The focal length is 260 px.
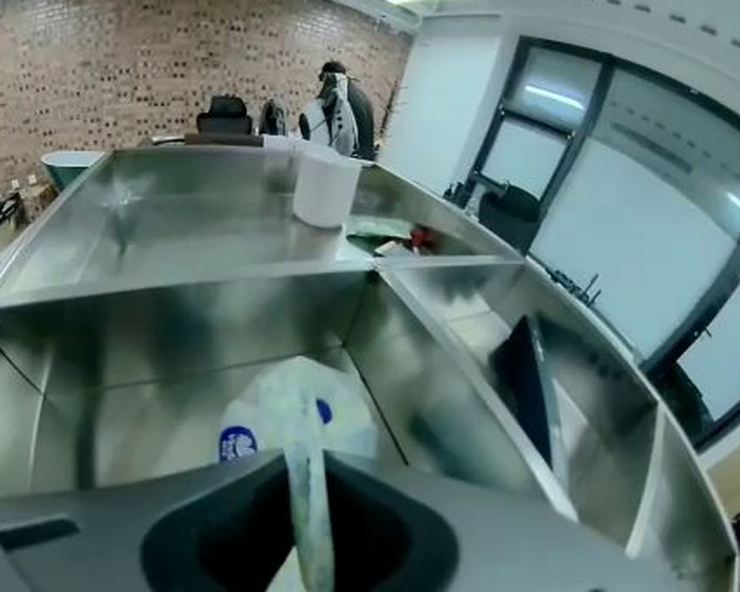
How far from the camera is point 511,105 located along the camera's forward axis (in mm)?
2468

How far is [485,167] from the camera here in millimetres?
2914

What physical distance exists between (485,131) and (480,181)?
582 millimetres

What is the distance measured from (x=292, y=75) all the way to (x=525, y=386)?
3.788 m

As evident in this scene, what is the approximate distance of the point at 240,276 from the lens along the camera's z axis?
119mm

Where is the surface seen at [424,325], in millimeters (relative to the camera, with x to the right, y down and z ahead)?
(29, 16, 142)

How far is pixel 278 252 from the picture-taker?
0.294 meters

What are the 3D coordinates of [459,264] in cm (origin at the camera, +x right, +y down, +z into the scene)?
(7.0, -2.5, 20.8)

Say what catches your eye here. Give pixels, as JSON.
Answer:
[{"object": "white plastic packet", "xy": [285, 400]}]

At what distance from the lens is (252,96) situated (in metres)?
2.548

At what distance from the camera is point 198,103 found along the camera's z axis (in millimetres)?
2264

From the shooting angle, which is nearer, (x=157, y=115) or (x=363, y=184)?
(x=363, y=184)

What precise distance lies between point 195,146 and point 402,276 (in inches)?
14.25

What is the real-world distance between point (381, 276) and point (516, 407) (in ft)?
0.611

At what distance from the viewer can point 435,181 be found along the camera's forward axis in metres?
3.208

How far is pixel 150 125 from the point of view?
6.870ft

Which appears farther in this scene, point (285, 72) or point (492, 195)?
point (285, 72)

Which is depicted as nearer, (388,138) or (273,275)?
(273,275)
